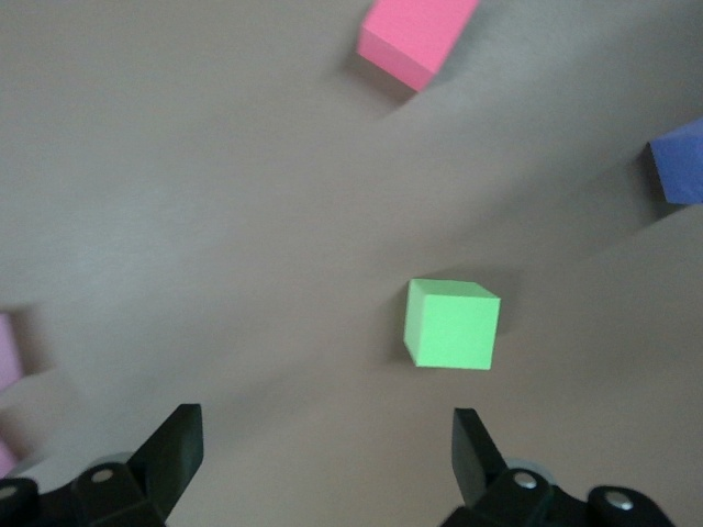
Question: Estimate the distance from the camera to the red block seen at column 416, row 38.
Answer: Roughly 29.2 cm.

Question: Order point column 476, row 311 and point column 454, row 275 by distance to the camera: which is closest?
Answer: Pretty sure it's point column 476, row 311.

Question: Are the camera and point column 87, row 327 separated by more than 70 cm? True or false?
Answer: false

